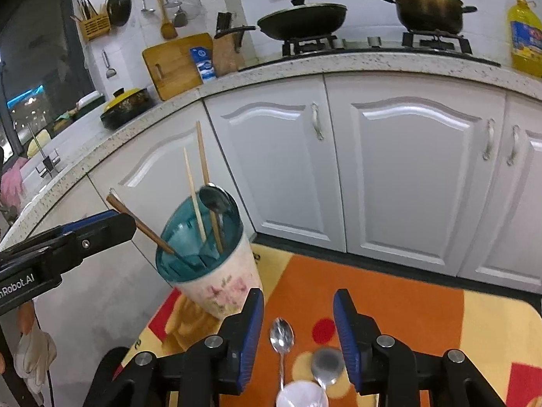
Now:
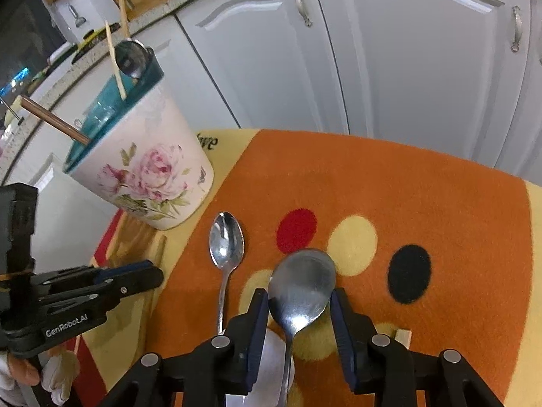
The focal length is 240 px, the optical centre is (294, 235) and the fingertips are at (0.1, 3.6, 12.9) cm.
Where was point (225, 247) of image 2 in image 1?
[280, 339]
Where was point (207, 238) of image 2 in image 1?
[268, 332]
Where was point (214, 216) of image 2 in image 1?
[272, 319]
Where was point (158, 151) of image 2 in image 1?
[242, 278]
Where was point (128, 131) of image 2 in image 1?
[229, 268]
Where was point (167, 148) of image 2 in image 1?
[246, 276]
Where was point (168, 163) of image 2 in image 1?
[245, 285]
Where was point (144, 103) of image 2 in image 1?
[237, 251]
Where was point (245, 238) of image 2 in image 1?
[294, 334]
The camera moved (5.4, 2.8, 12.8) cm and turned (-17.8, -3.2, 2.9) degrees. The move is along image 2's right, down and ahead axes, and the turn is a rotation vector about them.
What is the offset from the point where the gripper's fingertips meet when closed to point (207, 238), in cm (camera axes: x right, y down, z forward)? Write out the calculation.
Match in image 1: (268, 332)
Lens distortion: small
Corrected for the turn = (268, 332) rotated by (17.8, 3.2, -2.9) degrees = (286, 253)
Parallax in x = 286 - 207 = 79 px
Pixels from centre = 286 - 294 = -8 px
Depth = (focal length * move right - pixels from centre * move ahead) / parallax = (240 * 5.4 - (-8) * 12.8) / 79 = (1296 - (-102.4)) / 79 = 1398.4 / 79 = 17.7 cm
Right of the camera: about -6.8 cm
Down from the camera: about 0.3 cm
From the fingertips = (right, down, depth) - fingertips = (-6.8, 0.3, 17.7) - (0.1, 3.6, 12.9) = (-6.9, -3.3, 4.8) cm
Would closing now pinch that exact spot? no
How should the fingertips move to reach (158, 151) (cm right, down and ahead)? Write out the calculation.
Match in image 1: (242, 278)
Lens distortion: too large to triangulate
Estimated depth: about 14.7 cm
Right of the camera: about -9.9 cm
Down from the camera: about -6.1 cm
From the fingertips = (right, down, depth) - fingertips = (-9.9, -6.1, 14.7) - (0.1, 3.6, 12.9) = (-10.0, -9.7, 1.8) cm
Would closing now pinch that exact spot? no
